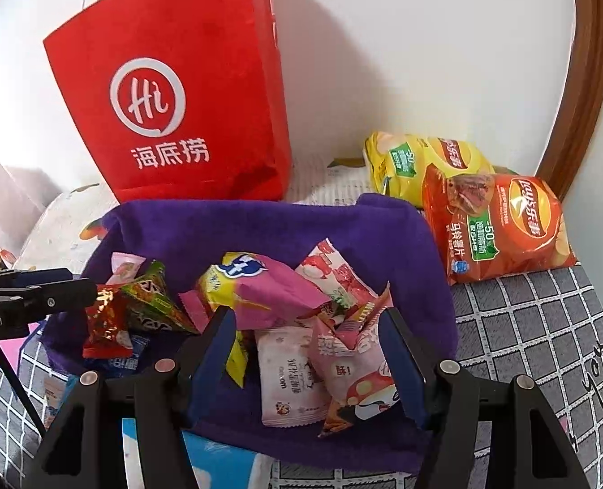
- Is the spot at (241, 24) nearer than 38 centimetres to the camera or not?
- Yes.
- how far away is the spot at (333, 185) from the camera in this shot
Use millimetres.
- 336 millimetres.
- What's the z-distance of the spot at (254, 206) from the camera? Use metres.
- 0.266 metres.
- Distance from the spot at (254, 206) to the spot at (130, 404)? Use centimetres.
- 22.3 centimetres.
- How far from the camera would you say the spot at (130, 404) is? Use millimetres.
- 60 millimetres.
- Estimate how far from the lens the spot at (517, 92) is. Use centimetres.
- 27.2 centimetres.
